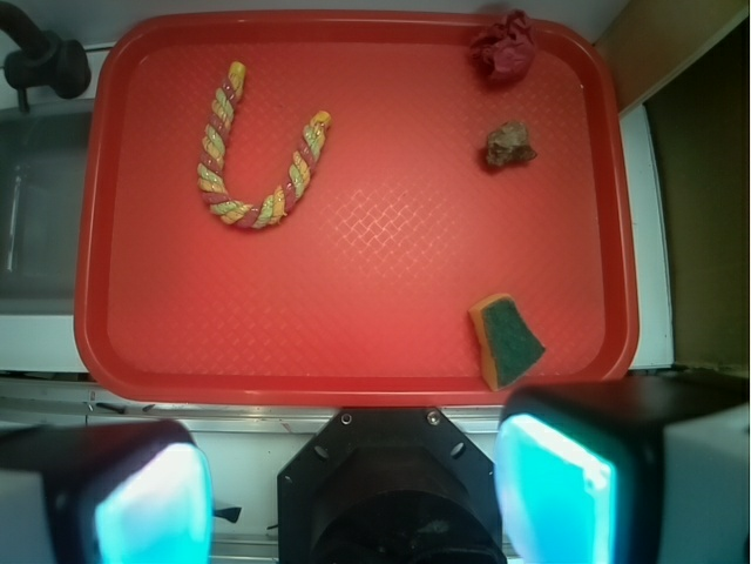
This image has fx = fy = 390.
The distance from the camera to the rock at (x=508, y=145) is 28.0 cm.
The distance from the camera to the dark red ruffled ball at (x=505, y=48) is 28.5 cm.
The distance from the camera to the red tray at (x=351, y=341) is 28.4 cm.
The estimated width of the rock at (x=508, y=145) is 3.2 cm.
